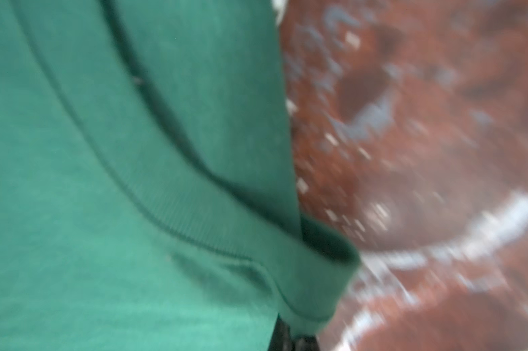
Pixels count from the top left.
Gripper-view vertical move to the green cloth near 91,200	up
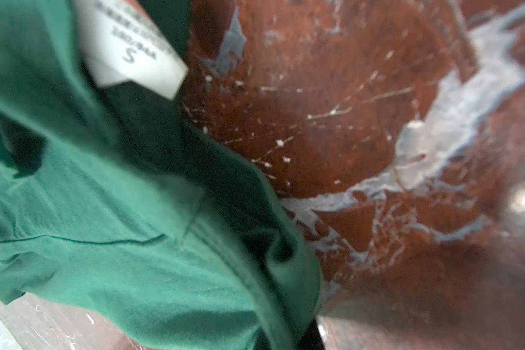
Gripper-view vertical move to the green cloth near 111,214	up
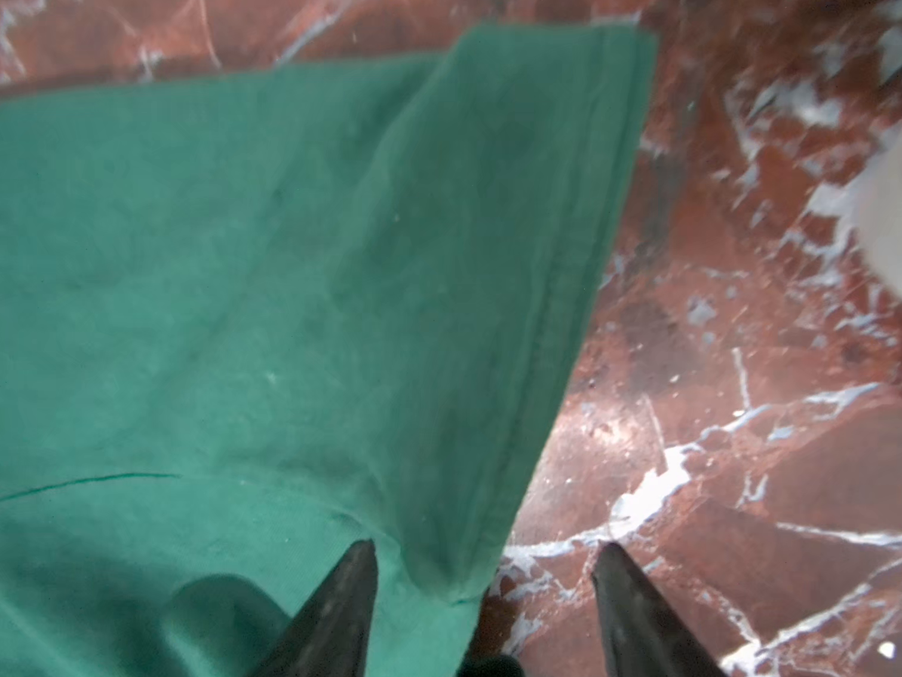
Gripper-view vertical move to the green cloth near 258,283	up
